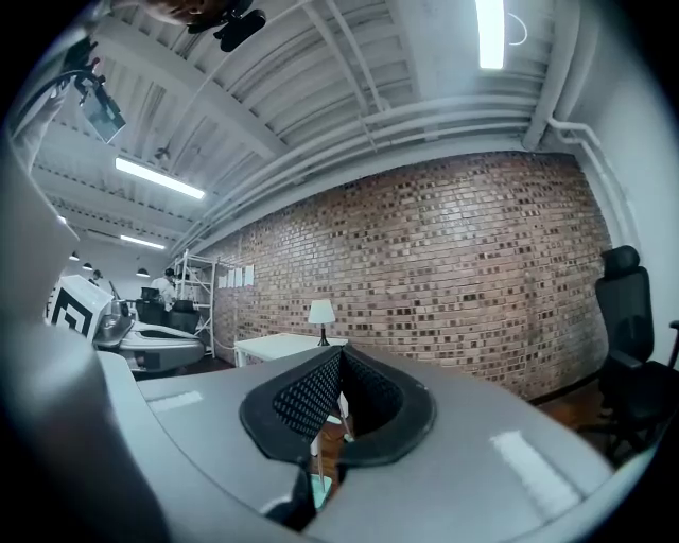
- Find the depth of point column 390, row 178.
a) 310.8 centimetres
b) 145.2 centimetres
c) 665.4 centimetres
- b)
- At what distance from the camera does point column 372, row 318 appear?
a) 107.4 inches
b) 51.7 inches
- b)
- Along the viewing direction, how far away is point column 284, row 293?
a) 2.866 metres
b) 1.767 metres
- b)
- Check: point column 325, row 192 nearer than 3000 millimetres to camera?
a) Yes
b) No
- a)
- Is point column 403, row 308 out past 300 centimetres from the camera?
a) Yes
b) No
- b)
